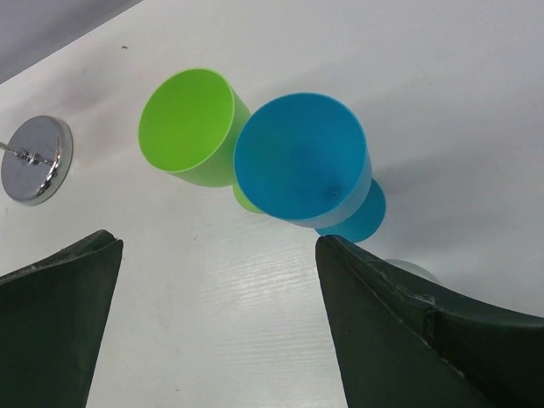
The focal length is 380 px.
Seen from the camera, does reaching the blue cup near <301, 158> from its left put the hand between the green cup near <196, 114> and the blue cup near <301, 158>? -> Yes
If you listed the objects in the order a Hebrew reader scans a line, which comes last, the blue cup near <301, 158> or the green cup near <196, 114>? -> The green cup
